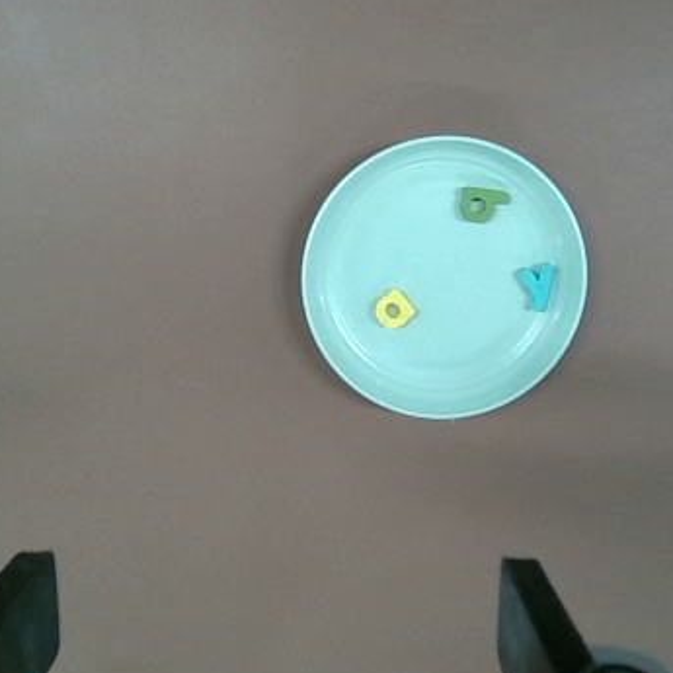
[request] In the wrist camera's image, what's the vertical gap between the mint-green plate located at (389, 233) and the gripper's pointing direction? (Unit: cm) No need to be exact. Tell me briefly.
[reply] About 6 centimeters up.
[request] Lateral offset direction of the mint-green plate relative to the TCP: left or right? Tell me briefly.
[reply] Pretty sure it's right.
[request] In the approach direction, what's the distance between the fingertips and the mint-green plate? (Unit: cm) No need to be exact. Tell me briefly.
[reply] About 38 centimeters along the axis.
